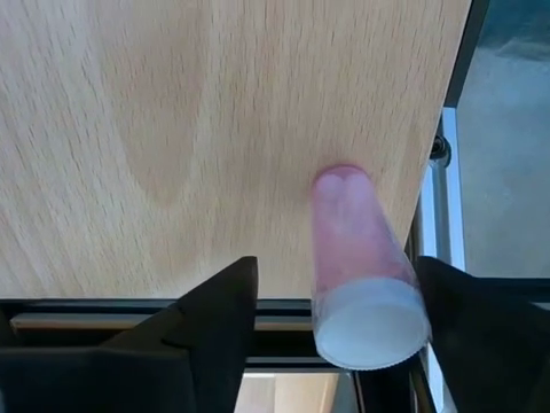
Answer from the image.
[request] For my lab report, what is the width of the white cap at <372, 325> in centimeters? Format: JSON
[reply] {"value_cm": 2.5}
